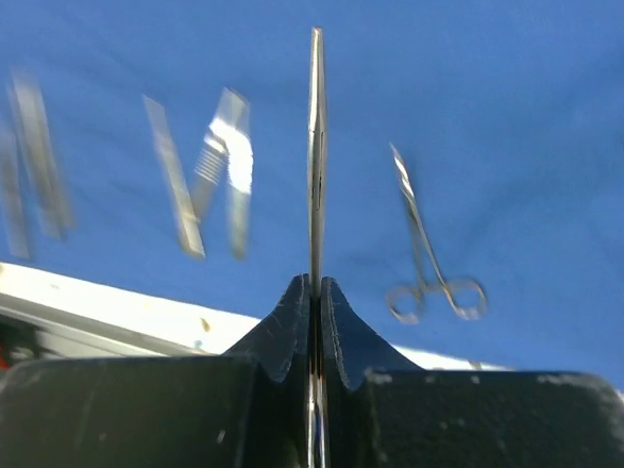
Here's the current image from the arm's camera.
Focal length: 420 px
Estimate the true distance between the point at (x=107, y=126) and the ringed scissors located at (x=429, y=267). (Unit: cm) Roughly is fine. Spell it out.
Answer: Twenty-six centimetres
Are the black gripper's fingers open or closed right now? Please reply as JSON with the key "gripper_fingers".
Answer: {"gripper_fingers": "closed"}
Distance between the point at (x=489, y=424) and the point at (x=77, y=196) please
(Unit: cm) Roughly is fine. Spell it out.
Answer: Thirty-nine centimetres
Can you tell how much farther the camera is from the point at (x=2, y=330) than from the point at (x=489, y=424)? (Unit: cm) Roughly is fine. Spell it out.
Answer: Forty-five centimetres
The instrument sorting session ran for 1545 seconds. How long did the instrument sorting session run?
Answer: The sorting session ran for 1545 seconds.
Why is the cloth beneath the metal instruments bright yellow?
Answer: It's blue, not yellow.
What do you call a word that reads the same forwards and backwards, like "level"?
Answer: A word that reads the same in both directions is called a palindrome.
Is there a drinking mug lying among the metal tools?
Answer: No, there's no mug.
